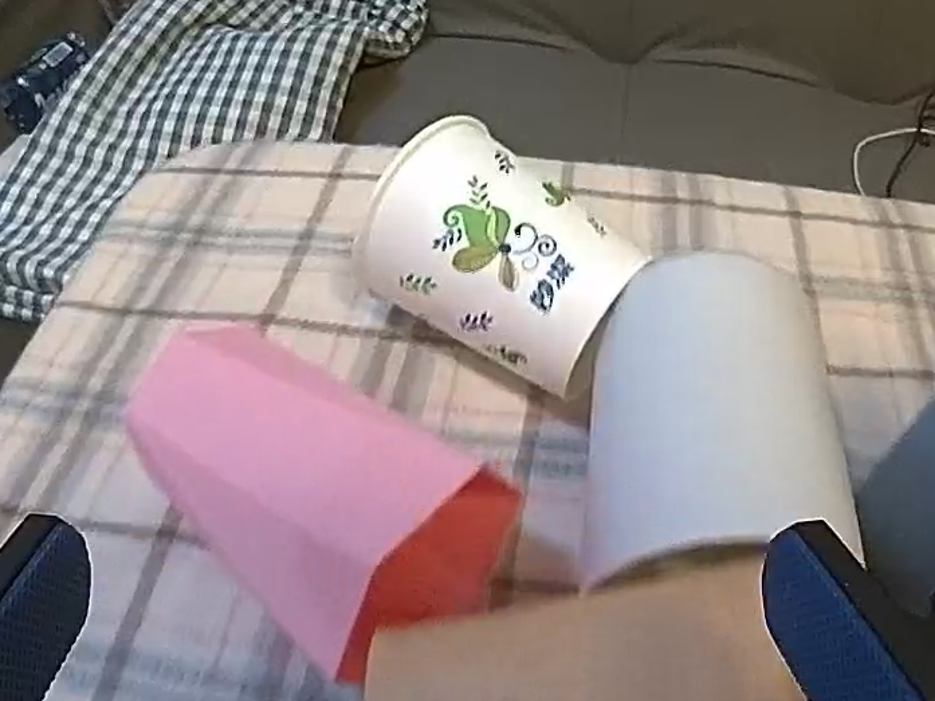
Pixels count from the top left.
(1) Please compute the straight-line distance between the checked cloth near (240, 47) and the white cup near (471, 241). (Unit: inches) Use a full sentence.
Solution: The white cup near (471, 241) lies at a distance from the checked cloth near (240, 47) of about 22.4 in.
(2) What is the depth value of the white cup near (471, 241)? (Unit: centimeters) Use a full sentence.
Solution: The distance between the lens and the white cup near (471, 241) is 24.7 cm.
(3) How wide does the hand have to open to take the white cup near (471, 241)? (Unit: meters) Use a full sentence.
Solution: The physical width of the white cup near (471, 241) comes out to 0.057 m.
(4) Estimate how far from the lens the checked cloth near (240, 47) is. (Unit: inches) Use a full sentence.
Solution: The camera sees the checked cloth near (240, 47) at a depth of 29.2 in.
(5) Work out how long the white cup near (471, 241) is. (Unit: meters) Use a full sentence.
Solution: The real-world length of the white cup near (471, 241) comes to approximately 0.081 m.
